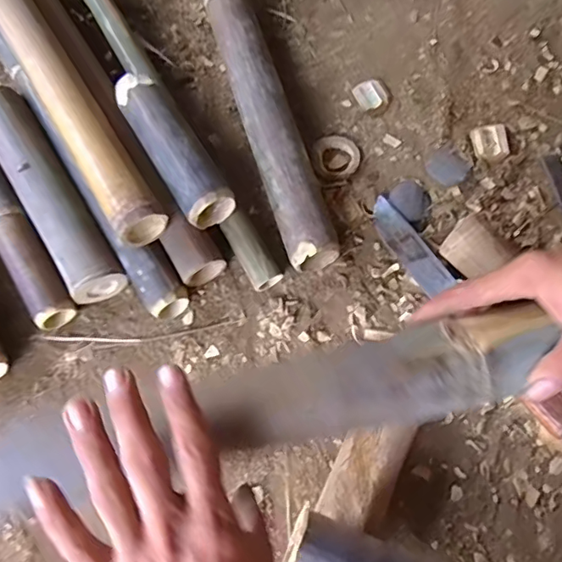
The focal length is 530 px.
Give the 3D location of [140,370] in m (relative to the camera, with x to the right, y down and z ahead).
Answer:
(-0.169, 0.108, 0.640)

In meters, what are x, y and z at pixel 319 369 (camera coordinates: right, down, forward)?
(0.024, 0.054, 0.322)

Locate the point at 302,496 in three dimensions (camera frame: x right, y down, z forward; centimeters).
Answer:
(2.4, 23.8, 57.5)

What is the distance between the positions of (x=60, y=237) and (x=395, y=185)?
0.428 metres

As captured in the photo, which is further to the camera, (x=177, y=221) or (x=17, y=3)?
(x=17, y=3)

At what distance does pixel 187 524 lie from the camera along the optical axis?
265 millimetres

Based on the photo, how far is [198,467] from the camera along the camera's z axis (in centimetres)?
27.2

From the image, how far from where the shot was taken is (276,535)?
22.02 inches

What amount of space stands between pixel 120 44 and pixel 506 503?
0.768 meters

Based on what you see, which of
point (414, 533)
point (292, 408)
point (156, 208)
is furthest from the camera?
point (156, 208)

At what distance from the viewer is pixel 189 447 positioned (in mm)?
274

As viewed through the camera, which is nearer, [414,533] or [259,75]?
[414,533]

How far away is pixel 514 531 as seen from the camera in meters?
0.556

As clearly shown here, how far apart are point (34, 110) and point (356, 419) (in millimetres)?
629

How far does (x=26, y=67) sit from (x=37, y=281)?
0.885 ft

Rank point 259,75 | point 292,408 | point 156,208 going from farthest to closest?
point 259,75 → point 156,208 → point 292,408

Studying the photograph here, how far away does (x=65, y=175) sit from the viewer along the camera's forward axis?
0.685 meters

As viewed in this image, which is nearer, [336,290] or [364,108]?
[336,290]

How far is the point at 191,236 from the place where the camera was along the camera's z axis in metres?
0.635

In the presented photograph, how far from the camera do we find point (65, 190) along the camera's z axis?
66.8cm

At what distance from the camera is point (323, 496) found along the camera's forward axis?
546 mm

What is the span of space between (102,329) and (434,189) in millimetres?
461

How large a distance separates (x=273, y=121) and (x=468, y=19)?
1.134ft
